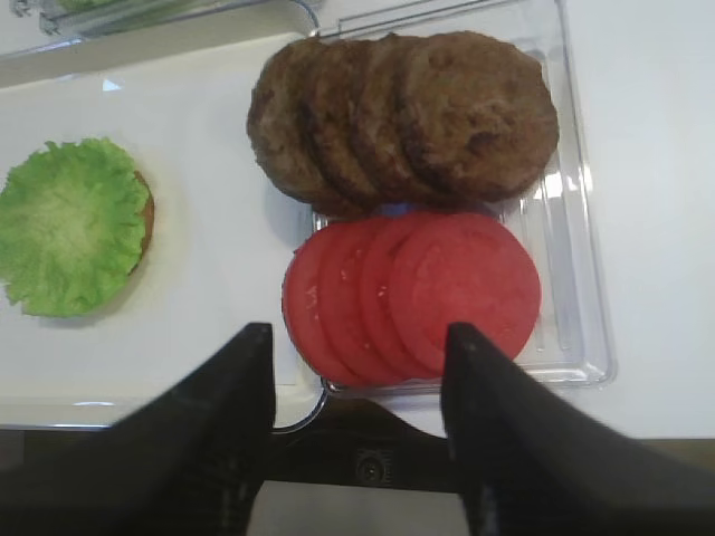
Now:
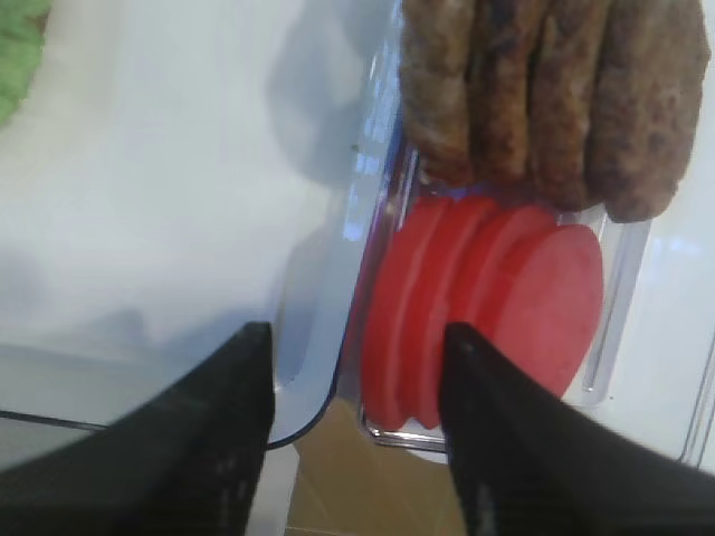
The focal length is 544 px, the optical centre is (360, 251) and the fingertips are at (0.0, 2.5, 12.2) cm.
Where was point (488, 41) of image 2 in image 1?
[305, 129]
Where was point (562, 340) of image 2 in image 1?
[495, 305]
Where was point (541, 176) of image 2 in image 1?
[386, 188]
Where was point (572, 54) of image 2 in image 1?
[360, 114]
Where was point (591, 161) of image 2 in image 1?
[413, 166]
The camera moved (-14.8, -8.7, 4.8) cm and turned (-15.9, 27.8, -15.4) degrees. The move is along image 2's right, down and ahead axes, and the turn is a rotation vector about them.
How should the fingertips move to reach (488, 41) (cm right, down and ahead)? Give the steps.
Same point in image 1: (305, 129)
Lens distortion: small
Without the rotation = (305, 129) rotated by (15.9, -27.8, 15.4) degrees = (48, -145)
Shift in x = 48 - 488 = -440 px
Pixels from centre = 48 - 360 = -312 px
Depth = (focal length * move right - pixels from centre * move ahead) / shift = (544 * (-14.8) - (-312) * 4.8) / (-440) = (-8051.2 - (-1497.6)) / (-440) = -6553.6 / (-440) = 14.9 cm
Right of the camera = (x - centre x) * depth / focal length = (488 - 360) * 14.9 / 544 = 3.5 cm
Down from the camera = (y - centre y) * depth / focal length = (41 - 251) * 14.9 / 544 = -5.8 cm
Offset = (right, down, depth) - fingertips = (3.5, -5.8, 14.9) - (0.0, 2.5, 12.2) = (3.5, -8.3, 2.7) cm
Is that point where the fingertips would close? no
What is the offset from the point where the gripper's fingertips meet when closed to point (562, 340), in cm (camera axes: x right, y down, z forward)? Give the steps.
Same point in image 1: (495, 305)
Lens distortion: small
Without the rotation = (495, 305) rotated by (15.9, -27.8, 15.4) degrees = (229, 149)
Shift in x = 229 - 562 = -333 px
Pixels from centre = 229 - 360 = -131 px
Depth = (focal length * move right - pixels from centre * move ahead) / shift = (544 * (-14.8) - (-131) * 4.8) / (-333) = (-8051.2 - (-628.8)) / (-333) = -7422.4 / (-333) = 22.3 cm
Right of the camera = (x - centre x) * depth / focal length = (562 - 360) * 22.3 / 544 = 8.3 cm
Down from the camera = (y - centre y) * depth / focal length = (340 - 251) * 22.3 / 544 = 3.6 cm
Offset = (right, down, depth) - fingertips = (8.3, 3.6, 22.3) - (0.0, 2.5, 12.2) = (8.3, 1.1, 10.1) cm
Is that point where the fingertips would close? no
